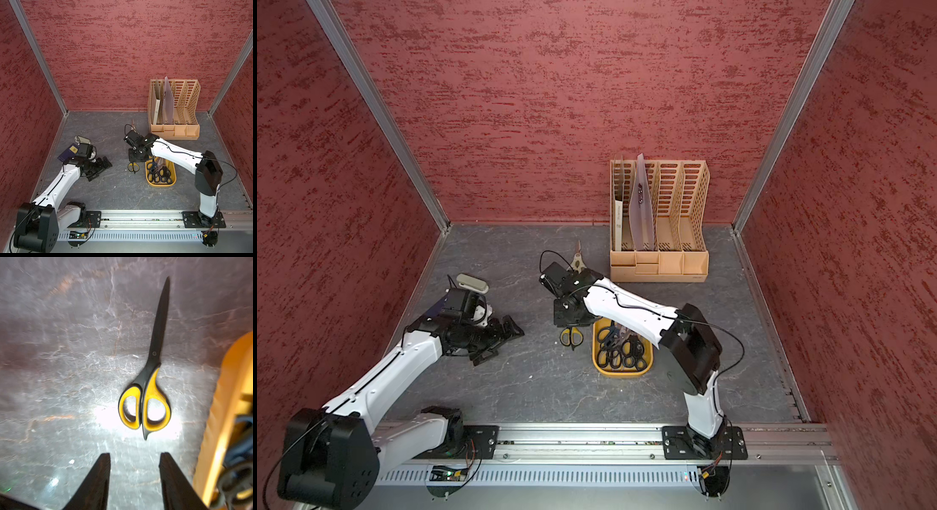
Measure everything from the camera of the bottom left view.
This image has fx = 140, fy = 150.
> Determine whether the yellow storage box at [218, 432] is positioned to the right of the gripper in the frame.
yep
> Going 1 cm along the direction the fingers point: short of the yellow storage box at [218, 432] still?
yep
